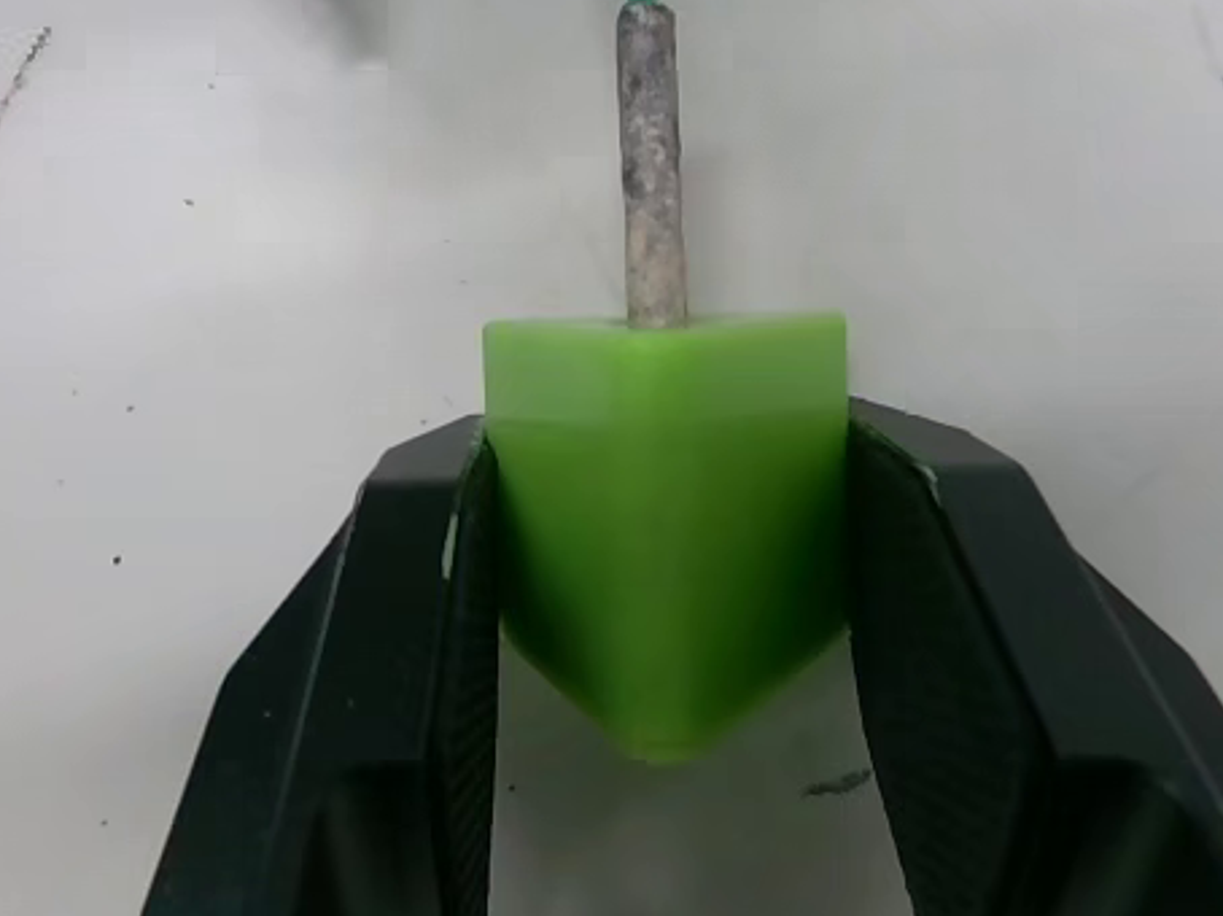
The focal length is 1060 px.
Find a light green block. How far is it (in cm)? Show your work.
Pixel: (672, 459)
Edges: (665, 332), (674, 758)
Apparent size = √((674 - 665)² + (758 - 332)²) = 426 px
Real size ≈ 3.1 cm
Depth = focal length · real size / apparent size = 1060 · 3.1 / 426 = 7.7 cm
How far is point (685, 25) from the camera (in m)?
0.110
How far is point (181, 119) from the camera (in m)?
0.112
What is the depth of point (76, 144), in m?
0.113
